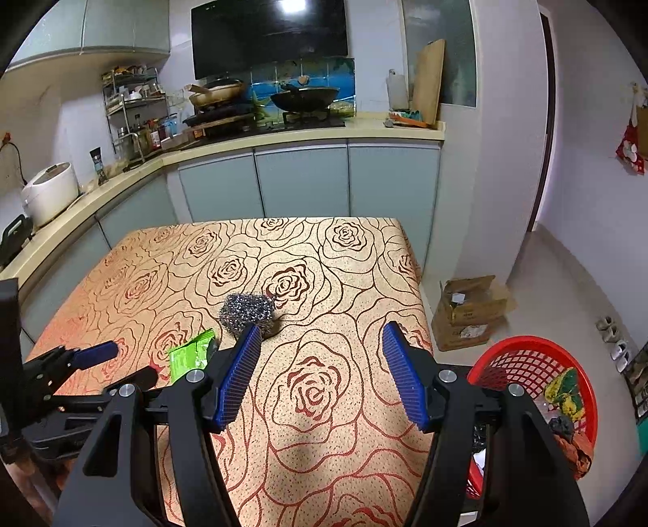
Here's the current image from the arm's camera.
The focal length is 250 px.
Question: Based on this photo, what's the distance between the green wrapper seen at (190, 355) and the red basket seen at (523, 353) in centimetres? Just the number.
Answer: 37.6

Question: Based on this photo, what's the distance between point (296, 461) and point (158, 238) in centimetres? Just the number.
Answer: 50.4

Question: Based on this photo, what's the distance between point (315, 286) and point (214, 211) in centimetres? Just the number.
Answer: 89.4

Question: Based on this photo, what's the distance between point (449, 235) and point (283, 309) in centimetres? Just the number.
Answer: 84.0

